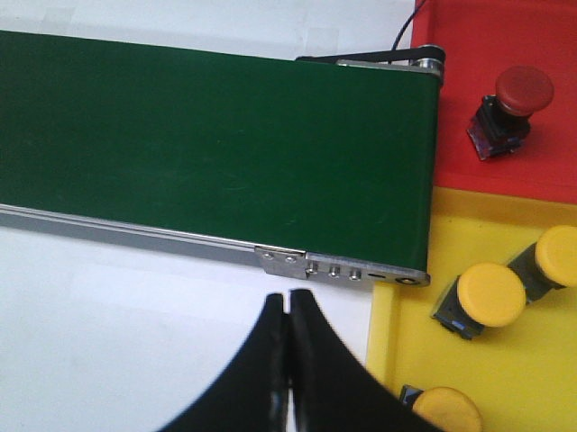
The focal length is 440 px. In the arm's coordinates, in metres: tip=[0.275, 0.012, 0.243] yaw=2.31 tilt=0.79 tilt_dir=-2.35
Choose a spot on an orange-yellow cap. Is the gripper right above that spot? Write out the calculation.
Orange-yellow cap: pixel (442, 405)
Spot straight below the gripper: (314, 381)
Gap right in the image ≈ 0.070 m
Gap up in the image ≈ -0.017 m
Image right, in the arm's axes = (cos(yaw), sin(yaw)) = (cos(2.31), sin(2.31)) = (-0.674, 0.739)
Image up, in the arm's axes = (-sin(yaw), cos(yaw)) = (-0.739, -0.674)
Move = gap right × image right + gap up × image up = 0.070 × (-0.674, 0.739) + (-0.017) × (-0.739, -0.674) = (-0.035, 0.063) m
New position = tip + move = (0.275, 0.012) + (-0.035, 0.063) = (0.240, 0.075) m
Length of the move = √((-0.035)² + 0.063²) = 0.072 m
Lined up (within 0.02 m)? 0.072 ≥ 0.02, so no
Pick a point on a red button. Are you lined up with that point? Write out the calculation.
Red button: pixel (524, 87)
Spot straight below the gripper: (314, 381)
Gap right in the image ≈ 0.156 m
Gap up in the image ≈ 0.185 m
Image right, in the arm's axes = (cos(yaw), sin(yaw)) = (cos(2.31), sin(2.31)) = (-0.674, 0.739)
Image up, in the arm's axes = (-sin(yaw), cos(yaw)) = (-0.739, -0.674)
Move = gap right × image right + gap up × image up = 0.156 × (-0.674, 0.739) + 0.185 × (-0.739, -0.674) = (-0.242, -0.009) m
New position = tip + move = (0.275, 0.012) + (-0.242, -0.009) = (0.033, 0.003) m
Length of the move = √((-0.242)² + (-0.009)²) = 0.242 m
Lined up (within 0.02 m)? 0.242 ≥ 0.02, so no
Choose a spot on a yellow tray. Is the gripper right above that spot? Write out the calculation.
Yellow tray: pixel (516, 369)
Spot straight below the gripper: (314, 381)
Gap right in the image ≈ 0.142 m
Gap up in the image ≈ 0.006 m
Image right, in the arm's axes = (cos(yaw), sin(yaw)) = (cos(2.31), sin(2.31)) = (-0.674, 0.739)
Image up, in the arm's axes = (-sin(yaw), cos(yaw)) = (-0.739, -0.674)
Move = gap right × image right + gap up × image up = 0.142 × (-0.674, 0.739) + 0.006 × (-0.739, -0.674) = (-0.100, 0.101) m
New position = tip + move = (0.275, 0.012) + (-0.100, 0.101) = (0.175, 0.113) m
Length of the move = √((-0.100)² + 0.101²) = 0.142 m
Lined up (within 0.02 m)? 0.142 ≥ 0.02, so no
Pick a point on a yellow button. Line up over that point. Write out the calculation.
Yellow button: pixel (489, 288)
Spot straight below the gripper: (314, 381)
Gap right in the image ≈ 0.107 m
Gap up in the image ≈ 0.046 m
Image right, in the arm's axes = (cos(yaw), sin(yaw)) = (cos(2.31), sin(2.31)) = (-0.674, 0.739)
Image up, in the arm's axes = (-sin(yaw), cos(yaw)) = (-0.739, -0.674)
Move = gap right × image right + gap up × image up = 0.107 × (-0.674, 0.739) + 0.046 × (-0.739, -0.674) = (-0.106, 0.048) m
New position = tip + move = (0.275, 0.012) + (-0.106, 0.048) = (0.169, 0.060) m
Length of the move = √((-0.106)² + 0.048²) = 0.116 m
Already lined up (within 0.02 m)? 0.116 ≥ 0.02, so no
